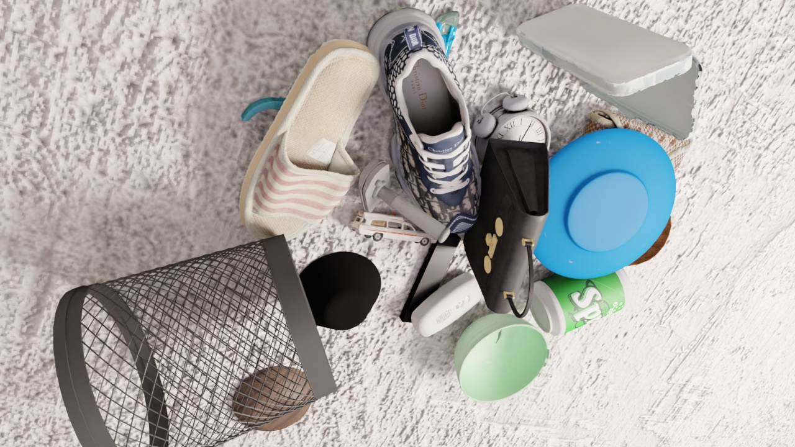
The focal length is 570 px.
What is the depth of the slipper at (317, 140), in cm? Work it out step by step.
Edge pixels: (364, 45), (258, 239)
Actual span parallel to the image plane ≈ 24.0 cm
Span in the image = √((364 - 258)² + (239 - 45)²) = 221 px
Distance from the camera = focal length · actual span / span in the image = 570 · 24.0 / 221 = 61.9 cm
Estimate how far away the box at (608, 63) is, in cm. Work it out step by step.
Edge pixels: (516, 28), (698, 108)
Actual span parallel to the image plane ≈ 21.8 cm
Span in the image = √((698 - 516)² + (108 - 28)²) = 199 px
Distance from the camera = focal length · actual span / span in the image = 570 · 21.8 / 199 = 62.4 cm
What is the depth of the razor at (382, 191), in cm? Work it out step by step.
Edge pixels: (368, 164), (442, 242)
Actual span parallel to the image plane ≈ 12.7 cm
Span in the image = √((442 - 368)² + (242 - 164)²) = 108 px
Distance from the camera = focal length · actual span / span in the image = 570 · 12.7 / 108 = 67.0 cm
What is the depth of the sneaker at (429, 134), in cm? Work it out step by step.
Edge pixels: (404, 8), (455, 234)
Actual span parallel to the image plane ≈ 25.5 cm
Span in the image = √((455 - 404)² + (234 - 8)²) = 232 px
Distance from the camera = focal length · actual span / span in the image = 570 · 25.5 / 232 = 62.7 cm
